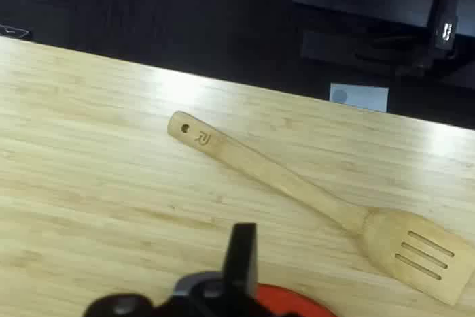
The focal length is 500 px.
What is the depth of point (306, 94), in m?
1.292
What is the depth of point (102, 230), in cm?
46.2
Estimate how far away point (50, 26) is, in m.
1.330
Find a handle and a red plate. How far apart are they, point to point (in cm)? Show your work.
Handle: at (189, 130), depth ≈ 45.0 cm
Red plate: at (283, 301), depth ≈ 44.1 cm
Difference in the image plane ≈ 17.4 cm
Depth difference = 45.0 - 44.1 = 0.9 cm
Straight-line distance = sqrt(difference in the image plane^2 + depth difference^2) = sqrt(17.4^2 + 0.9^2) = 17.4 cm
